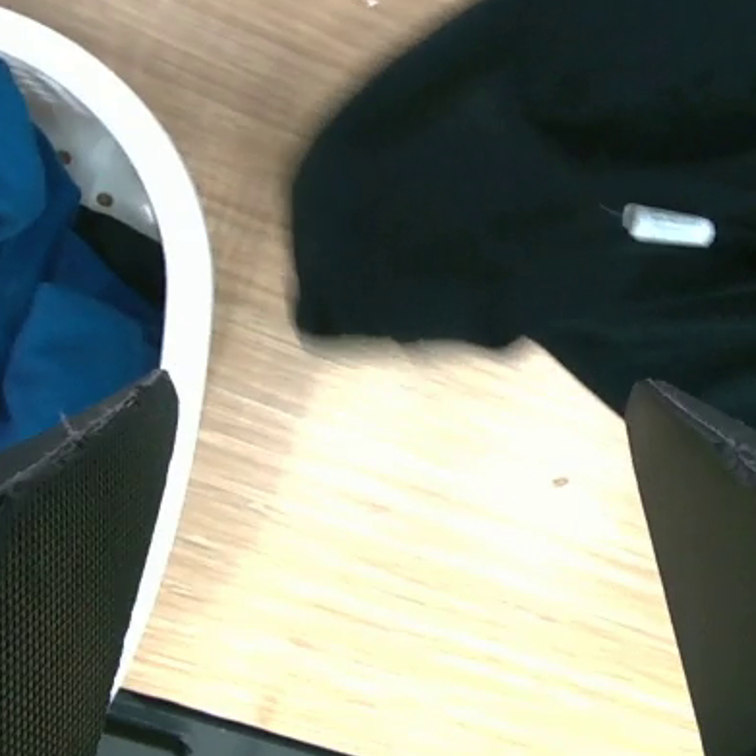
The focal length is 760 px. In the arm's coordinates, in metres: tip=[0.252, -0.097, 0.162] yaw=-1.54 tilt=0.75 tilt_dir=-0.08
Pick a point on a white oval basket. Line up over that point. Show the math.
White oval basket: at (176, 294)
Where the gripper would land: (370, 303)
Offset right in the image: about -0.056 m
Offset up in the image: about 0.014 m
Image right, in the arm's axes = (cos(yaw), sin(yaw)) = (cos(-1.54), sin(-1.54)) = (0.031, -1.000)
Image up, in the arm's axes = (-sin(yaw), cos(yaw)) = (1.000, 0.031)
Move = offset right * image right + offset up * image up = -0.056 * (0.031, -1.000) + 0.014 * (1.000, 0.031) = (0.012, 0.056) m
Goal = tip + move = (0.252, -0.097) + (0.012, 0.056) = (0.264, -0.041) m
Length of the move = sqrt(0.012^2 + 0.056^2) = 0.057 m
Lined up before the move (within 0.02 m)? 0.057 >= 0.02, so no
